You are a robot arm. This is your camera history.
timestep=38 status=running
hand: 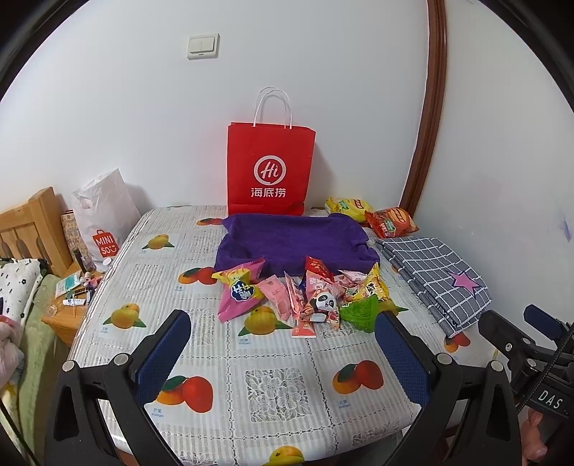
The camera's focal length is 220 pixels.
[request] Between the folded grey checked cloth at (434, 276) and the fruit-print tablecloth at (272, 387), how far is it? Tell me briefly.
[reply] Around 44 cm.
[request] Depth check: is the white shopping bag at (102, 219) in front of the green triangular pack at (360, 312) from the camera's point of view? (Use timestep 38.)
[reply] no
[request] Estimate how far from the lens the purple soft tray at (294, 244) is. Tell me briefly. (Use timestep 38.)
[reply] Roughly 55 cm from the viewpoint.
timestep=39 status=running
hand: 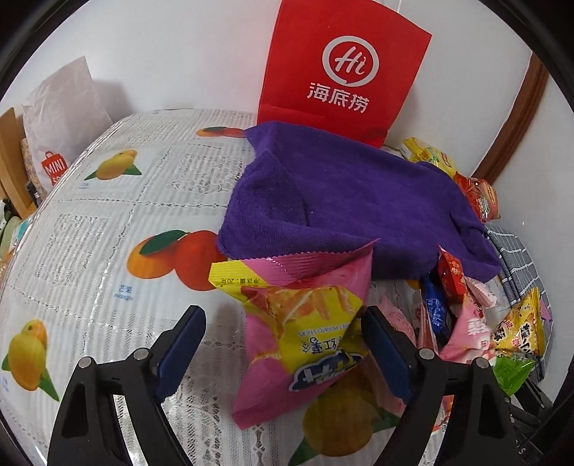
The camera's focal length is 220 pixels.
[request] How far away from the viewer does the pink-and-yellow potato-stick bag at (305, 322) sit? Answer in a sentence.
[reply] I'd say 8 cm.
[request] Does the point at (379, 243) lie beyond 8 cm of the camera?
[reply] yes
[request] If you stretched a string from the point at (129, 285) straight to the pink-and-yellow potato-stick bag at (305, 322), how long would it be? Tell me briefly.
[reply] Around 13 cm.
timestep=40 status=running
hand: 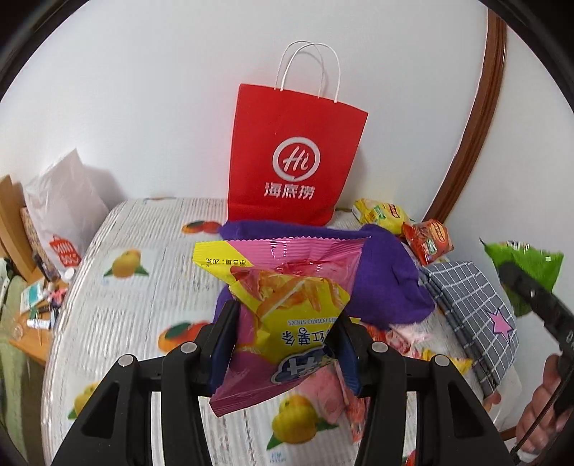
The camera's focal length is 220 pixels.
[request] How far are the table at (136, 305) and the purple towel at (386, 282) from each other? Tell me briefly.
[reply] About 43 cm, straight-line.
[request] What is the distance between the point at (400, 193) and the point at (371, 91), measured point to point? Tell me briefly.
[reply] 34 cm or so.
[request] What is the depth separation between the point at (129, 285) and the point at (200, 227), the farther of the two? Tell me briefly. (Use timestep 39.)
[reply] 4 cm behind.
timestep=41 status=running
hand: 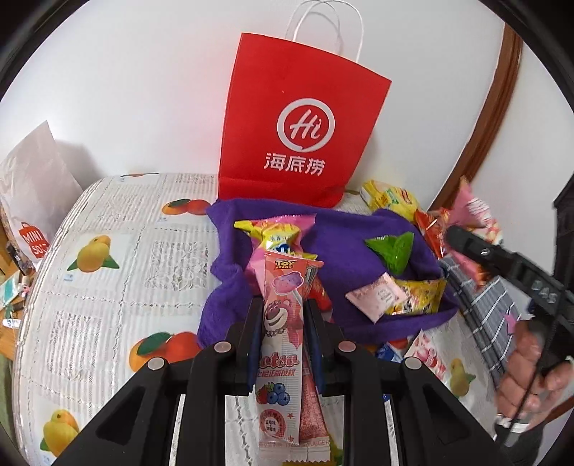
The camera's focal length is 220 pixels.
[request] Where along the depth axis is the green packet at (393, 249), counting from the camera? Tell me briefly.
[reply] 31 cm.
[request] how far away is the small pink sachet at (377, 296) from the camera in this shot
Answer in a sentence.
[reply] It's roughly 26 cm from the lens.
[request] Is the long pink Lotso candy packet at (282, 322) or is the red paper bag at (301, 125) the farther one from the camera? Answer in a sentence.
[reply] The red paper bag lies farther out.
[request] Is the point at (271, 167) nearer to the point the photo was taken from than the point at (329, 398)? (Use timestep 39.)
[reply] no
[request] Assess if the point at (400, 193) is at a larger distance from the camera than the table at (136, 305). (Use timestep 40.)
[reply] yes
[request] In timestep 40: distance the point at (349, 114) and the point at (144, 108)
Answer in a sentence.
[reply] I get 40 cm.
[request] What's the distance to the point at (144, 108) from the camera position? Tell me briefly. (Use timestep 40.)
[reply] Depth: 32 cm.
